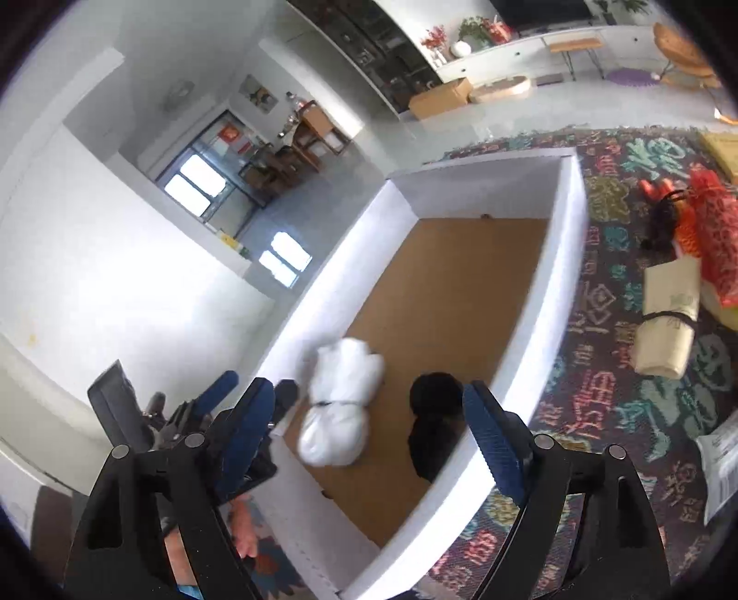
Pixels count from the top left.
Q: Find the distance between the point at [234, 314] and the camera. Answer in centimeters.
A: approx. 190.6 cm
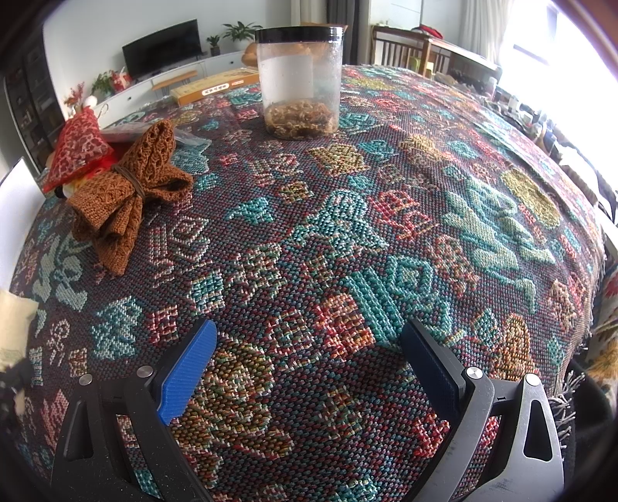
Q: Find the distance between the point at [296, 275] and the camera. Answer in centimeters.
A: approx. 13.1 cm
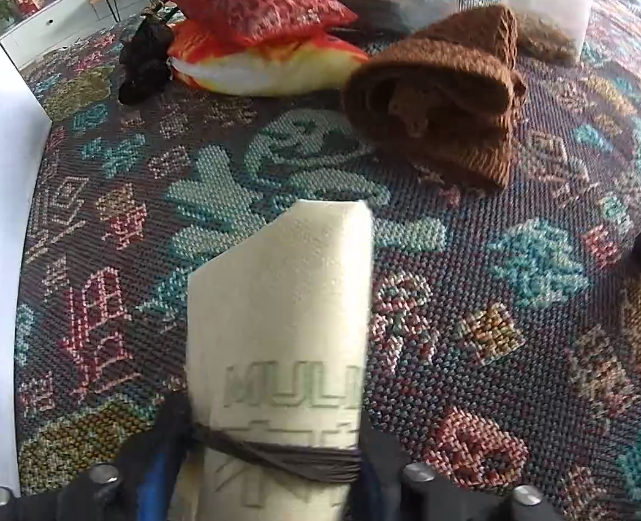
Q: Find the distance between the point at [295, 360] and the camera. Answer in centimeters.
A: approx. 8.3 cm
